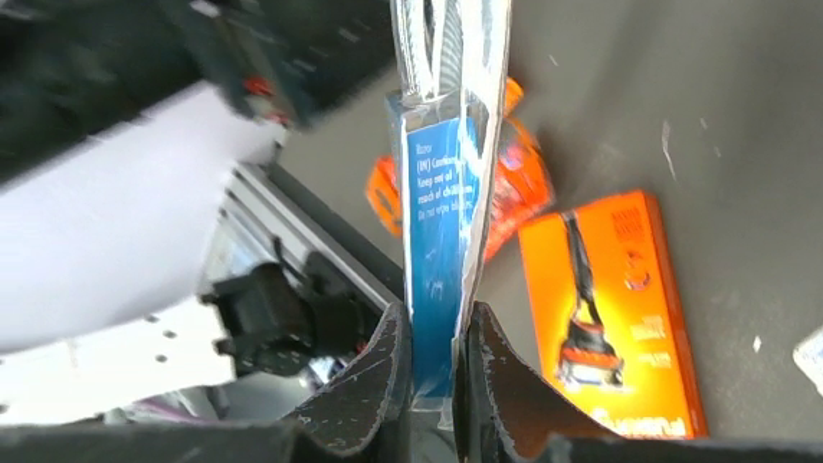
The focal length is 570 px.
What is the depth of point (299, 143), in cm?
65.8
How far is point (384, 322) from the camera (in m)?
0.124
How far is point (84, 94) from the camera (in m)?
0.220
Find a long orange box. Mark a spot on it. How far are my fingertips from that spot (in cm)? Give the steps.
Where the fingertips would meet: at (446, 314), depth: about 14.9 cm
Long orange box: at (606, 305), depth: about 38.1 cm
Ahead = object depth - fingertip depth = 38.1 - 14.9 = 23.2 cm
Right of the fingertips: about 10.3 cm
Down from the fingertips: about 2.6 cm
Straight-line distance = sqrt(ahead^2 + right^2 + down^2) = sqrt(23.2^2 + 10.3^2 + 2.6^2) = 25.5 cm
